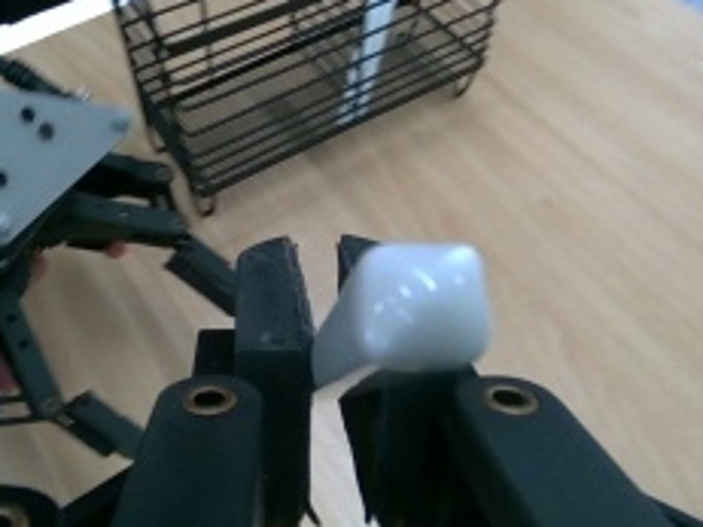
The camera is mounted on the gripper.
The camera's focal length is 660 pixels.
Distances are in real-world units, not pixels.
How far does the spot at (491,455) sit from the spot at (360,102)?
approximately 357 millimeters
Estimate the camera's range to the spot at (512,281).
approximately 366 millimeters
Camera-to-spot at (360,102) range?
approximately 404 millimeters
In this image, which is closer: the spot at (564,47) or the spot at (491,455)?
the spot at (491,455)
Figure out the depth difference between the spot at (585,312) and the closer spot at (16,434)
approximately 53 millimeters
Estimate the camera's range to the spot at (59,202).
approximately 231 millimeters
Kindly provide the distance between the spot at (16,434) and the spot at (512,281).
approximately 266 millimeters
